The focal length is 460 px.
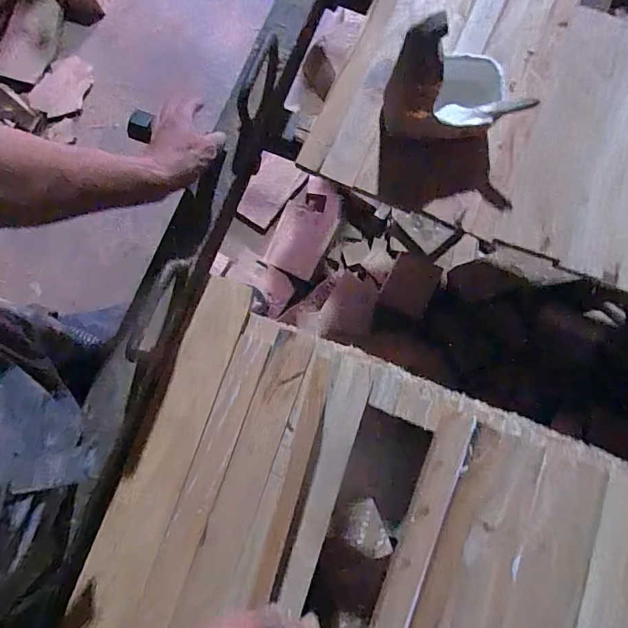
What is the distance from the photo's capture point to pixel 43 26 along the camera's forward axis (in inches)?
53.87

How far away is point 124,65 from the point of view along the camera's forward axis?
4.642ft

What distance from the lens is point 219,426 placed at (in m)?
0.625

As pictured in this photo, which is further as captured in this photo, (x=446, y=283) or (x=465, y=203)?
(x=446, y=283)

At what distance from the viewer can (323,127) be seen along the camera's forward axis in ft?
2.171

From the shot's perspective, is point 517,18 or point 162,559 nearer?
point 162,559

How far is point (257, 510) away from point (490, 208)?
1.666 ft

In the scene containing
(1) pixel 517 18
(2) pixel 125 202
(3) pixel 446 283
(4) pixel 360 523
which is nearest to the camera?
(2) pixel 125 202

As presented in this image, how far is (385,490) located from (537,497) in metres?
0.489

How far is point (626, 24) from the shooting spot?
683mm

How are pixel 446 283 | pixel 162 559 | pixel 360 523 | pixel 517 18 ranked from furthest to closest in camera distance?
pixel 446 283
pixel 360 523
pixel 517 18
pixel 162 559

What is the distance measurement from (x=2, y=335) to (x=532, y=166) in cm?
71.8

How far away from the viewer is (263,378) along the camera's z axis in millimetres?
628

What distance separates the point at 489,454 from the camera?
25.16 inches

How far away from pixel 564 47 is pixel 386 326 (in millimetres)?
770

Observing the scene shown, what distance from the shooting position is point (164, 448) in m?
0.618

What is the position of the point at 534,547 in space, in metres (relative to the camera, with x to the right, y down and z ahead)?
(0.271, 0.277, 0.643)

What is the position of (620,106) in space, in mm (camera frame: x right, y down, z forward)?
(469, -322, 675)

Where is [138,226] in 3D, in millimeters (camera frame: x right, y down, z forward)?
(-514, -264, 1317)

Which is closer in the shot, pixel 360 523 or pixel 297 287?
pixel 360 523

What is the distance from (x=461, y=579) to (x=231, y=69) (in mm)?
1461

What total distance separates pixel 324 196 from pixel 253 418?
87.0cm

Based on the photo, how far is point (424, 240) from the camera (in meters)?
1.211
